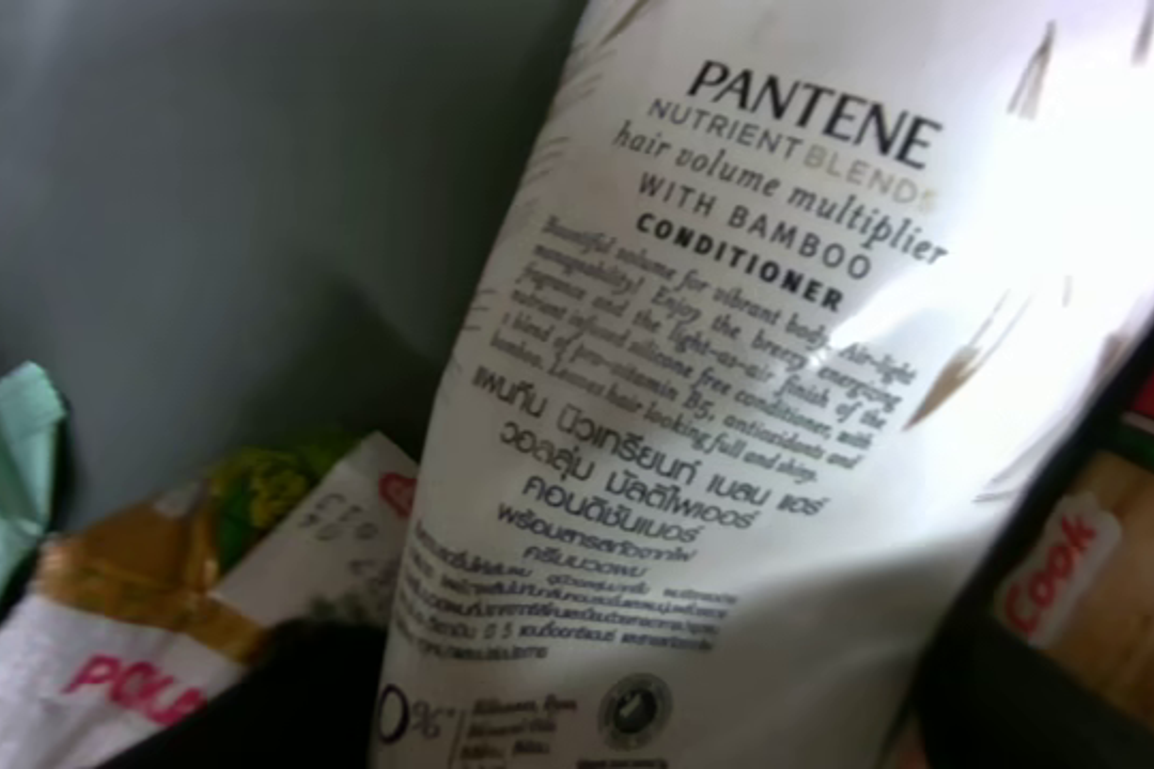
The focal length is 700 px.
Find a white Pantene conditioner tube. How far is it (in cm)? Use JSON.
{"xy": [838, 257], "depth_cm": 6.0}
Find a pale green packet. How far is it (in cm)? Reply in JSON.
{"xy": [18, 413], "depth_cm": 10.0}
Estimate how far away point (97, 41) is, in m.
0.09
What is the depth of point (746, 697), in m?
0.07
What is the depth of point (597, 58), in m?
0.07
